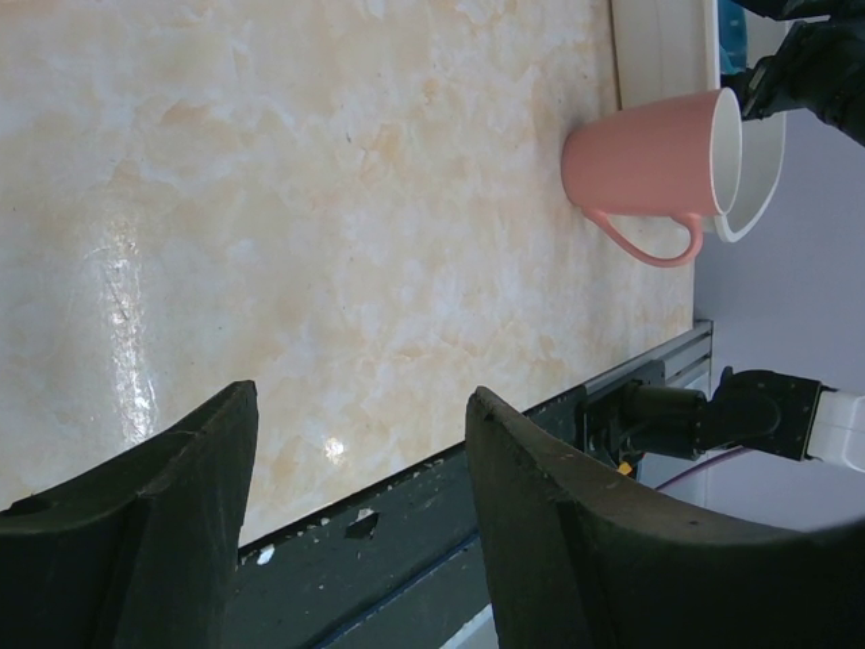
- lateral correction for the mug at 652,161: right
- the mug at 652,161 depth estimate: 38 cm
